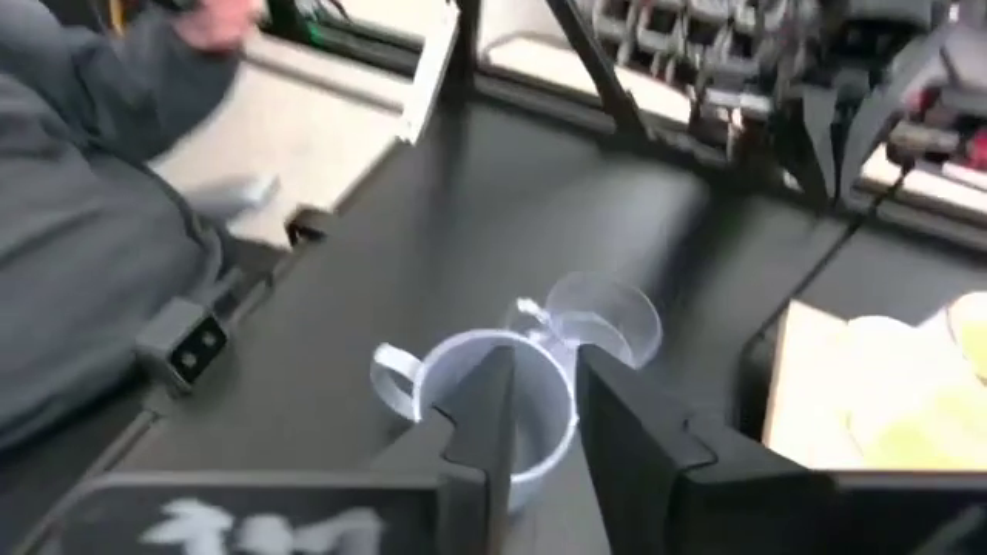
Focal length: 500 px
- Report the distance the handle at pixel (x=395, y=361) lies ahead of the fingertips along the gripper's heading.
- About 15.2 cm
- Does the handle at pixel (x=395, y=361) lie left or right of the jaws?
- Left
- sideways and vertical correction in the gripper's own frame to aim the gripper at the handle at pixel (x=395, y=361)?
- Left by 6.8 cm and down by 8.6 cm
